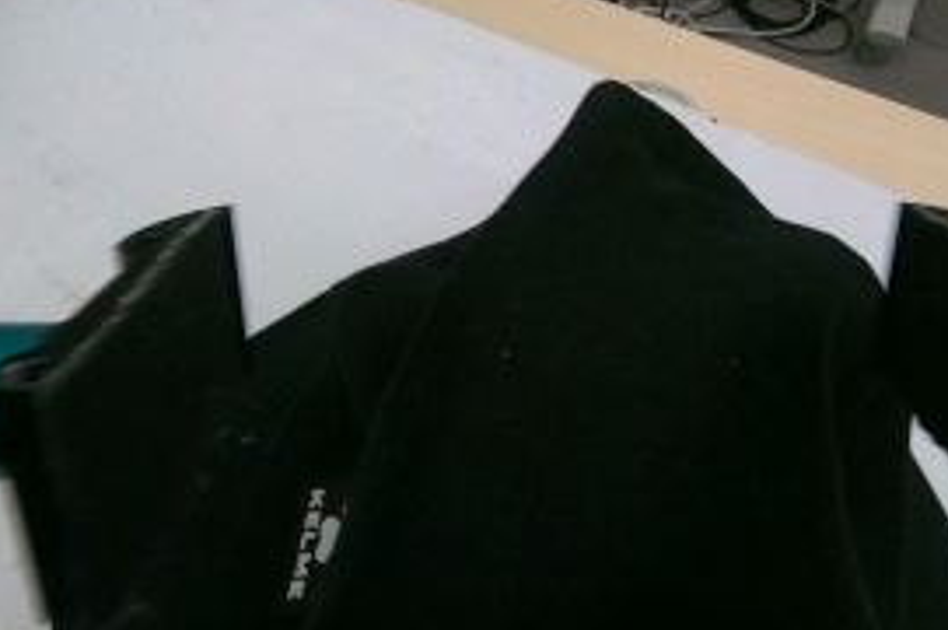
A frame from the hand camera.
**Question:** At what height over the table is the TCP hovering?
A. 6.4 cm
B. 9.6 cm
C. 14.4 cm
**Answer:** C. 14.4 cm

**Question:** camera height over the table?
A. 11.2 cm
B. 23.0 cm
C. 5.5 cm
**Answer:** B. 23.0 cm

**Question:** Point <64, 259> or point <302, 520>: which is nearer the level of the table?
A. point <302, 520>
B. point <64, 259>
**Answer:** B. point <64, 259>

